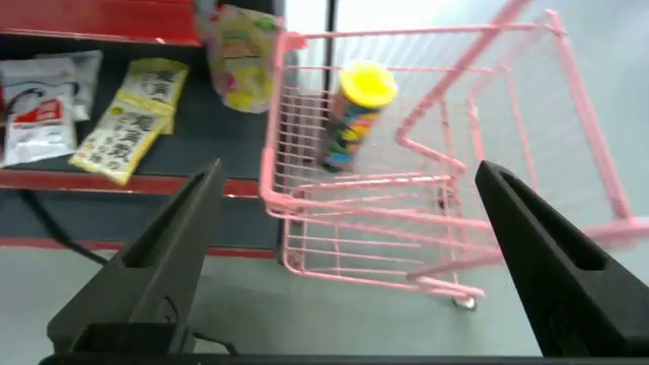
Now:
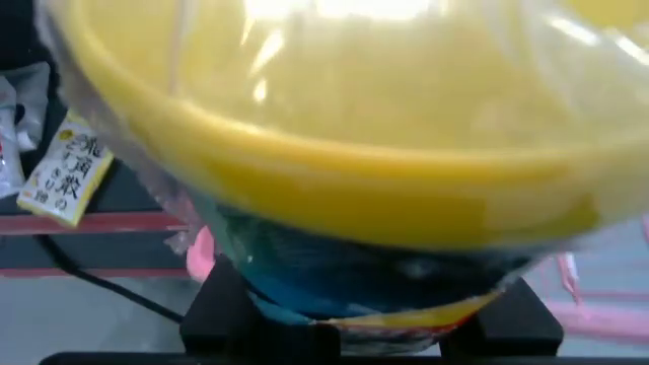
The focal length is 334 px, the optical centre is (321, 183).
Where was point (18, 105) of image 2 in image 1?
[75, 83]
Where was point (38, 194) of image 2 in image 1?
[92, 155]
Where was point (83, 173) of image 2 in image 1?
[134, 142]
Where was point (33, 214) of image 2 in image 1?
[87, 172]
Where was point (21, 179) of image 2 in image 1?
[75, 144]
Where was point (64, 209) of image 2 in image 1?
[116, 169]
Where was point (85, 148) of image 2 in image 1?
[135, 123]
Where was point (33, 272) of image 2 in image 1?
[30, 241]
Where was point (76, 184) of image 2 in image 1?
[126, 150]
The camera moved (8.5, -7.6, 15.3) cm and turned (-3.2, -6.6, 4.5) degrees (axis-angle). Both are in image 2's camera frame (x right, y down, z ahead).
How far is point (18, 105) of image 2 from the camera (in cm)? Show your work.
Same point in image 1: (75, 83)
Lens distortion: small
Without the rotation = (75, 83) rotated by (3.2, 6.6, -4.5) degrees = (119, 88)
Disparity in x = 119 - 18 = 101 px
Pixels from centre = 119 - 321 = -202 px
Depth = (focal length · move right - pixels from centre · move ahead) / disparity = (334 · 8.5 - (-202) · 15.3) / 101 = (2839 - (-3090.6)) / 101 = 5929.6 / 101 = 58.7 cm
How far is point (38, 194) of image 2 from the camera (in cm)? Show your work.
Same point in image 1: (92, 155)
Lens distortion: small
Without the rotation = (92, 155) rotated by (3.2, 6.6, -4.5) degrees = (142, 154)
Disparity in x = 142 - 38 = 104 px
Pixels from centre = 142 - 321 = -179 px
Depth = (focal length · move right - pixels from centre · move ahead) / disparity = (334 · 8.5 - (-179) · 15.3) / 104 = (2839 - (-2738.7)) / 104 = 5577.7 / 104 = 53.6 cm
